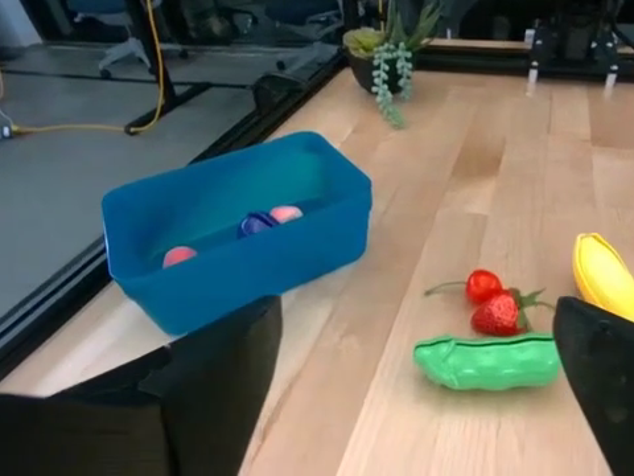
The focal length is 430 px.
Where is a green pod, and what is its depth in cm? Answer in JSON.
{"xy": [466, 364], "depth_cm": 24.2}
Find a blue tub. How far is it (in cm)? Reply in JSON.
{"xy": [185, 205], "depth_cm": 37.5}
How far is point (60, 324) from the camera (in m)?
0.32
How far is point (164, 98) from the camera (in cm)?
274.0
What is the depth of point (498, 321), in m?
0.27
